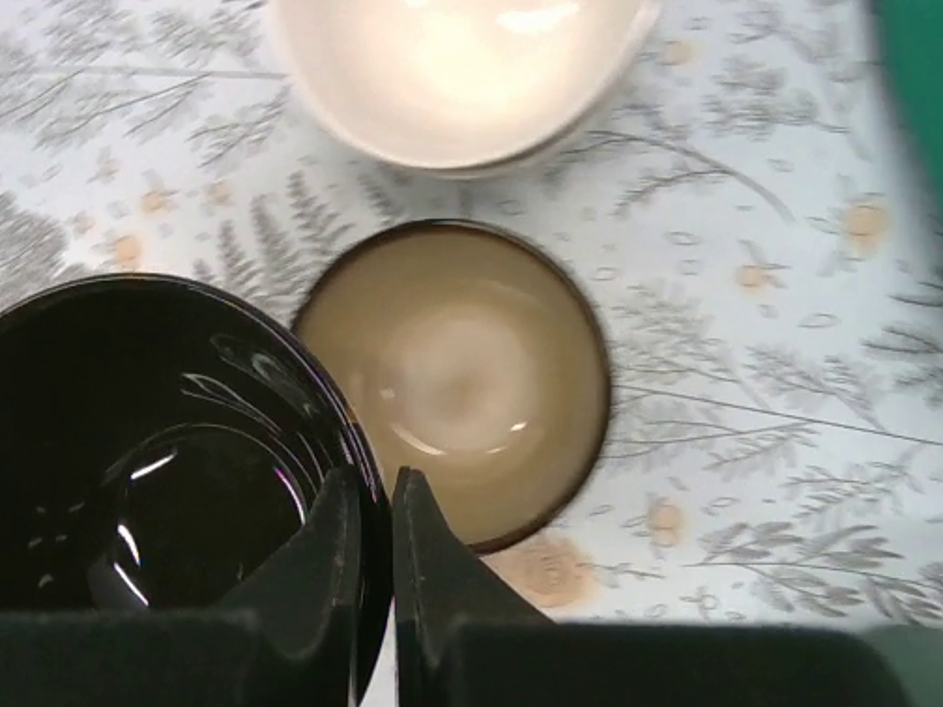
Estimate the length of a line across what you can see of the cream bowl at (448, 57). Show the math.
Real size ≈ 10.2 cm
Opposite edges: (285, 56), (633, 56)
Size in the image = 633 - 285 = 348 px
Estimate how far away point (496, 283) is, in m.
0.247
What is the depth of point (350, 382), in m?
0.280
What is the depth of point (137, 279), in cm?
15.2
